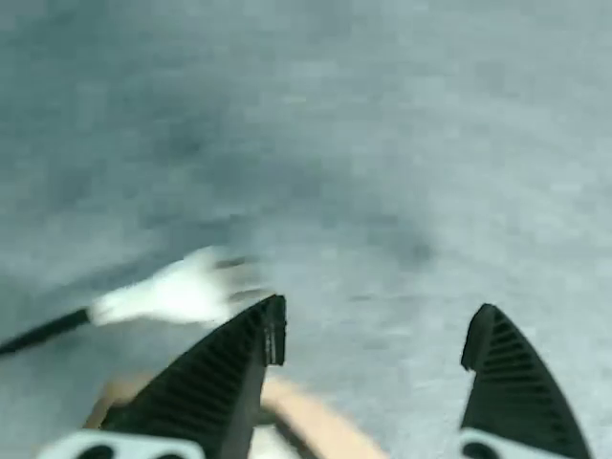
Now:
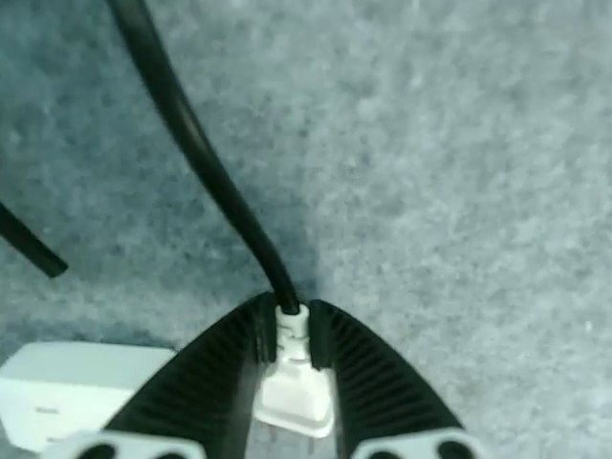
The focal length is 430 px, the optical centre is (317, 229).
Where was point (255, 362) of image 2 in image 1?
on the gripper
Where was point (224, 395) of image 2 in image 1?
on the gripper
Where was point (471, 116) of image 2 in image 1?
out of view
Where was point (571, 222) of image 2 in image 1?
out of view
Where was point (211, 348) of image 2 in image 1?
on the gripper
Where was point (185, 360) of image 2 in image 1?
on the gripper
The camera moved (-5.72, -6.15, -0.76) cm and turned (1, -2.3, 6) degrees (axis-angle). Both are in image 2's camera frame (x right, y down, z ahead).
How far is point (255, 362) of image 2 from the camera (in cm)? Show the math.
Same point in image 1: it moves with the camera, so can't triangulate
Depth ≈ 10.5 cm
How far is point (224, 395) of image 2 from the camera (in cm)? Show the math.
Same point in image 1: it moves with the camera, so can't triangulate
Depth ≈ 8.8 cm
